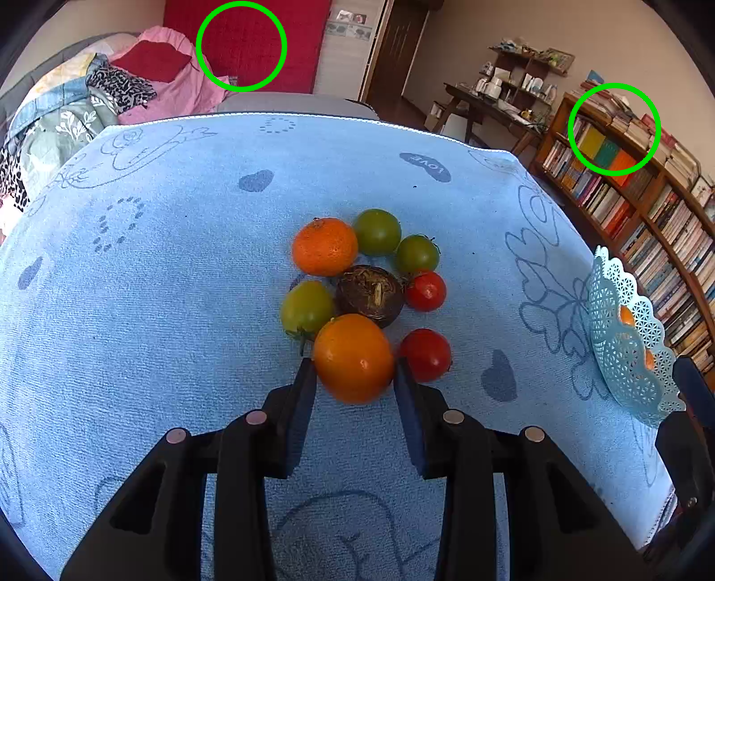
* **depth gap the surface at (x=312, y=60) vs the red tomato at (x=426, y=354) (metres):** 1.862
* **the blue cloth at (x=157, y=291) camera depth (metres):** 0.138
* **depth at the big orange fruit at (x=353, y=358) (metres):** 0.112
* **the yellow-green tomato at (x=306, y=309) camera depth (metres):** 0.134
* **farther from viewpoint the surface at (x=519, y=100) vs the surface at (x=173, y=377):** surface at (x=519, y=100)
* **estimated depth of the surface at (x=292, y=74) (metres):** 2.066
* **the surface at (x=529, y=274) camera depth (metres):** 0.232
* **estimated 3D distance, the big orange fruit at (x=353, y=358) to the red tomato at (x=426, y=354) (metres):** 0.043
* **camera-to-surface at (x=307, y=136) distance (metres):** 0.311
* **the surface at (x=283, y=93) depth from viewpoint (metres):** 1.632
